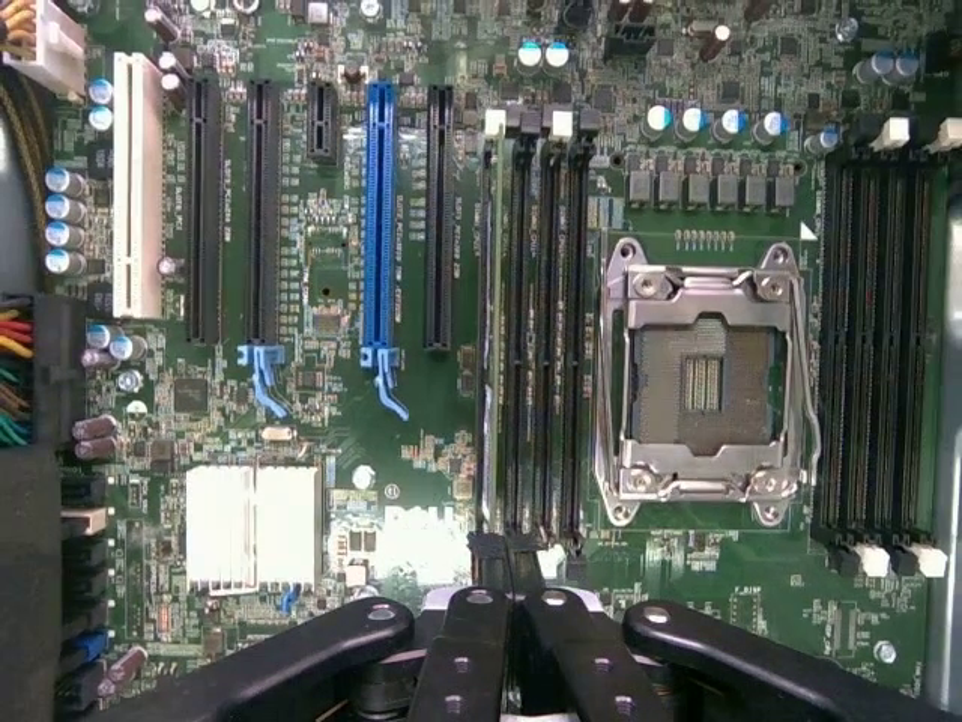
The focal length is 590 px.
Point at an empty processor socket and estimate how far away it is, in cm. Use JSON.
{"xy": [707, 376], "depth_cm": 21.2}
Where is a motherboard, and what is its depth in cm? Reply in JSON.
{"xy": [347, 227], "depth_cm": 20.9}
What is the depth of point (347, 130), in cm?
20.8
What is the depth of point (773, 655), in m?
0.09
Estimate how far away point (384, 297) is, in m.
0.21
